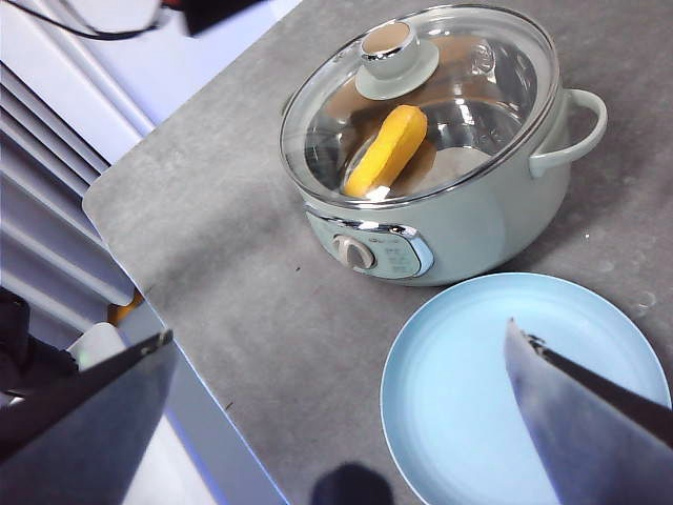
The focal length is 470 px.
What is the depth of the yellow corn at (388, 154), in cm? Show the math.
Real size: about 3.8 cm
Opposite edges: (371, 144), (404, 164)
Size in the image = sqrt((404 - 371)^2 + (164 - 144)^2) = 39 px
Depth = focal length * real size / size in the image = 470 * 3.8 / 39 = 45.8 cm
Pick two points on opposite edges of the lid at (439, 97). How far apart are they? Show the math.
Real size: about 23.8 cm
Opposite edges: (281, 150), (556, 59)
Size in the image = sqrt((556 - 281)^2 + (150 - 59)^2) = 290 px
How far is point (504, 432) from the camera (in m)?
0.349
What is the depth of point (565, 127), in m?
0.356
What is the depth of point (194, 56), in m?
1.434
